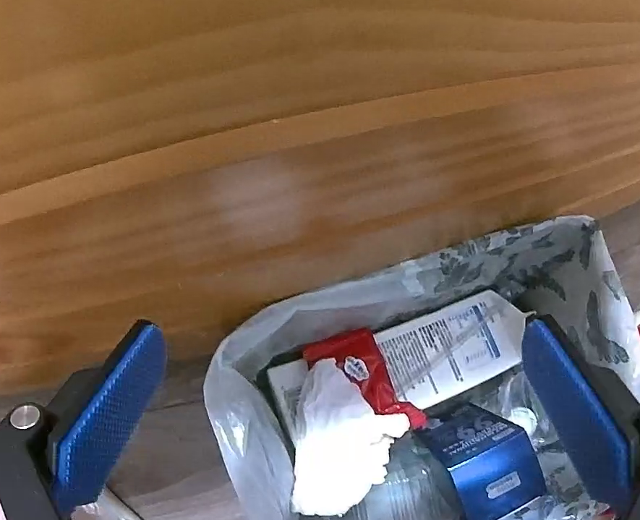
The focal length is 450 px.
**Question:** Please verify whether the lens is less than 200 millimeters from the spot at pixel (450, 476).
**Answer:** No

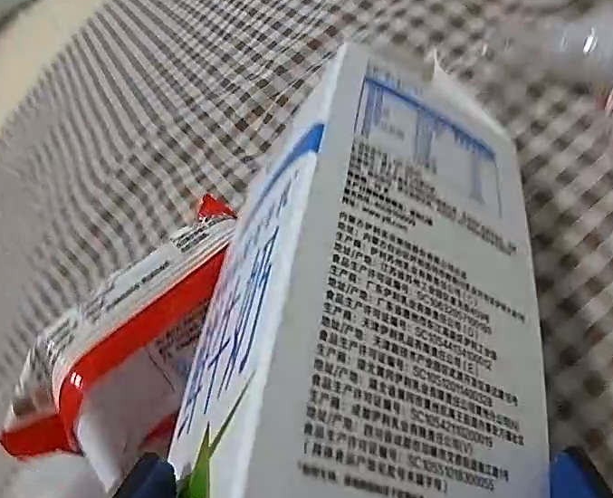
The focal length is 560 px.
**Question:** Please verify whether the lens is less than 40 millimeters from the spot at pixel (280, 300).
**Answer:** No

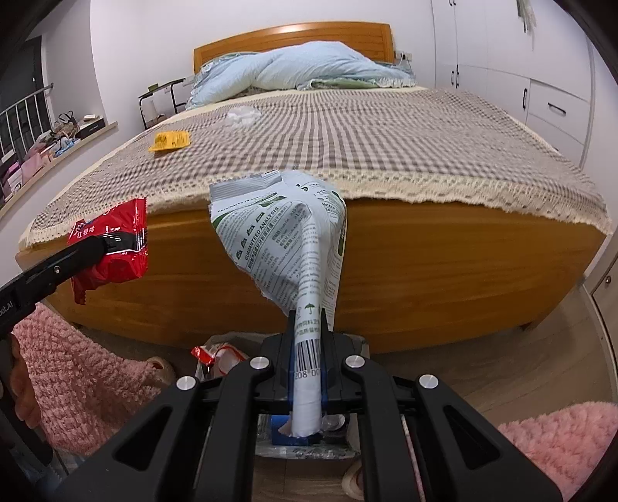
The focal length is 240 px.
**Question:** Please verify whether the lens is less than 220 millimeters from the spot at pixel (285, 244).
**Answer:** Yes

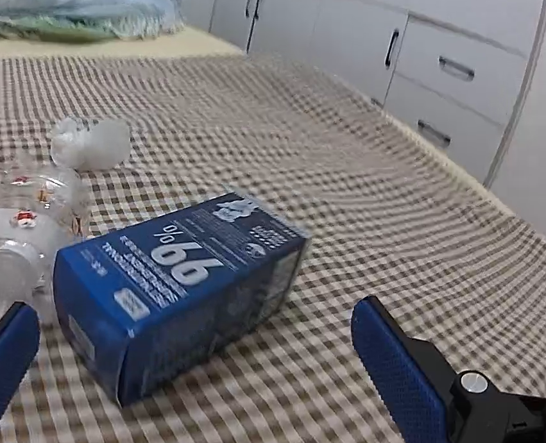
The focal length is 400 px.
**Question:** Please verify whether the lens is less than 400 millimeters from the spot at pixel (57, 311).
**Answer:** Yes

